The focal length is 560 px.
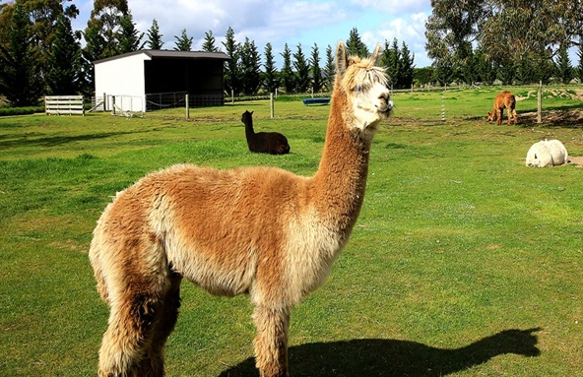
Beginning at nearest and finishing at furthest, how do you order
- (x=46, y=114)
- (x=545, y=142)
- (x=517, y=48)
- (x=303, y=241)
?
(x=303, y=241)
(x=545, y=142)
(x=517, y=48)
(x=46, y=114)

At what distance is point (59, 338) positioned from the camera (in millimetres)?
5630

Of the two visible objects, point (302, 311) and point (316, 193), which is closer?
point (316, 193)

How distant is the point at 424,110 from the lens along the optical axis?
36115mm

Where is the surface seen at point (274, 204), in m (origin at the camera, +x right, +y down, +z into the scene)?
(-0.13, 0.12, 4.24)

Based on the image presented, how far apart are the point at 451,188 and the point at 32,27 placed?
59.0 m

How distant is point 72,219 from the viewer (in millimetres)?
10280

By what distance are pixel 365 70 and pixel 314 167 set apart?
11170 millimetres

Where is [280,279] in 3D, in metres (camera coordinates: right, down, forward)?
(-0.08, 0.65, 4.06)

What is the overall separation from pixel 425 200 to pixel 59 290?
7.34 meters

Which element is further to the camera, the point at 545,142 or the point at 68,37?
the point at 68,37

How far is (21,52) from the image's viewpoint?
45625 mm

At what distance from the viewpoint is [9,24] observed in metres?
57.8

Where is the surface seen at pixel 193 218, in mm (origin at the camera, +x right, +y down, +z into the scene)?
(-724, 218, 4182)

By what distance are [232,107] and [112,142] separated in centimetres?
2302

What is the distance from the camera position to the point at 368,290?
22.4ft

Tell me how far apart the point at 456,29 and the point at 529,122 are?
7.27 m

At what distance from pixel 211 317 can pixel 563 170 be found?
461 inches

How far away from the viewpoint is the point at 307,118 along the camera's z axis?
31625 mm

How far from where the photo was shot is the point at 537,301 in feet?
21.1

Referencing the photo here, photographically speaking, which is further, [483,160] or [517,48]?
[517,48]

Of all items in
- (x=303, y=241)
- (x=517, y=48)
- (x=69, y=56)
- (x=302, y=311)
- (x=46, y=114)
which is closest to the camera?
(x=303, y=241)

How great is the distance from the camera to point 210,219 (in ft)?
13.8
